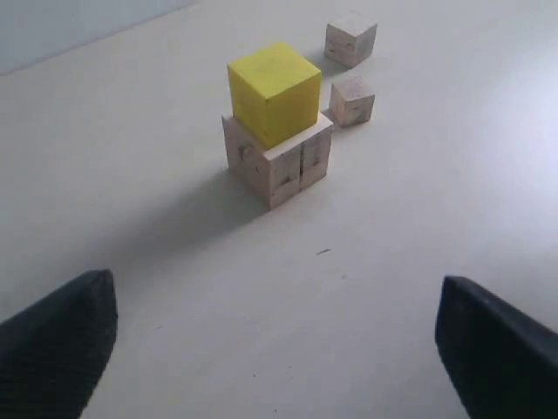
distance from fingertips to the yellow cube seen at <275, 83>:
10.6 in.
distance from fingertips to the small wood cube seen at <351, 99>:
16.1 in.
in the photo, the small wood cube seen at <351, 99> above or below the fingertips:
Above.
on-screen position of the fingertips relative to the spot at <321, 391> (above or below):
Above.
